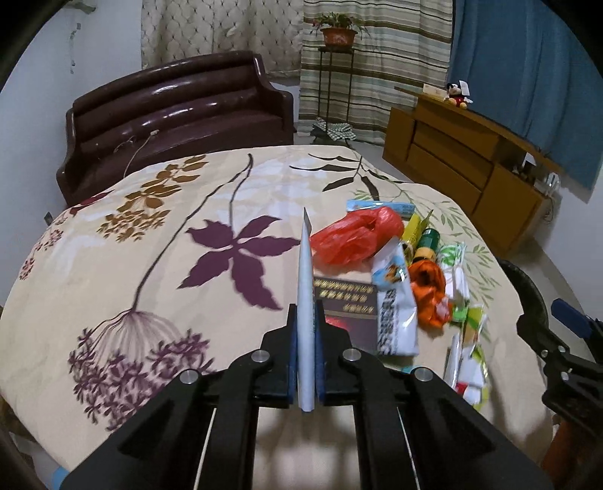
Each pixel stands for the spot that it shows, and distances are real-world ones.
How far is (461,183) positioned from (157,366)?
1571mm

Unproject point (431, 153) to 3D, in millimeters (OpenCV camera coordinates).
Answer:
(867, -689, 1311)

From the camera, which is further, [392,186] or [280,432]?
[392,186]

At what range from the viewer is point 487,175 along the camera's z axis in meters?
0.94

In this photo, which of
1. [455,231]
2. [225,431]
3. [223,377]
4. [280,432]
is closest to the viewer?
[225,431]

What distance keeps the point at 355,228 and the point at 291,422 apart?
16.7 centimetres

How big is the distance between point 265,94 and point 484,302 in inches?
83.59

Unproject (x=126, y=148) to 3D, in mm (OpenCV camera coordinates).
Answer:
(-1350, -790, 1217)

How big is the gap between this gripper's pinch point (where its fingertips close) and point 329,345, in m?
0.05

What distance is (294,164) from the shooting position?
0.40 metres

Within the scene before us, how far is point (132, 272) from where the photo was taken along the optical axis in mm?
198

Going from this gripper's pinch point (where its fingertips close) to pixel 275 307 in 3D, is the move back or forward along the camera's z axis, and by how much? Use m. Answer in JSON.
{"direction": "forward", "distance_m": 0.054}

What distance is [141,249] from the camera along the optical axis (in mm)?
223

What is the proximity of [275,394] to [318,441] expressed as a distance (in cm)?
9.5

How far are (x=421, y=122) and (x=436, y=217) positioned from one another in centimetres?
145.9

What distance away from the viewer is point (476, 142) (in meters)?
0.92

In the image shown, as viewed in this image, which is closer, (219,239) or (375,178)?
(219,239)

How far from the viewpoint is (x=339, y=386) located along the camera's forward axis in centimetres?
6.6

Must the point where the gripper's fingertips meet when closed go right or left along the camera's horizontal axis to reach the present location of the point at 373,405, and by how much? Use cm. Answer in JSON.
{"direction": "right", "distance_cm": 2.0}

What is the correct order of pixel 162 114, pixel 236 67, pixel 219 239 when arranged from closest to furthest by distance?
pixel 219 239 → pixel 162 114 → pixel 236 67

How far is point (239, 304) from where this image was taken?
18.5 cm

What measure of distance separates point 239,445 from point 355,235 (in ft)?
0.60

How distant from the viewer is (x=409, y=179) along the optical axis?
1.61m

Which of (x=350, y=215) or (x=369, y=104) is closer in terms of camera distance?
(x=350, y=215)

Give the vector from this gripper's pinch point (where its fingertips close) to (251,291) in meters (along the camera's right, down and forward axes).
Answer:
(-0.045, -0.002, 0.063)

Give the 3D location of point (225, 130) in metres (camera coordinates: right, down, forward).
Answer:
(-0.561, -0.867, 1.399)

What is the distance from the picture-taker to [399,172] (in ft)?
5.52
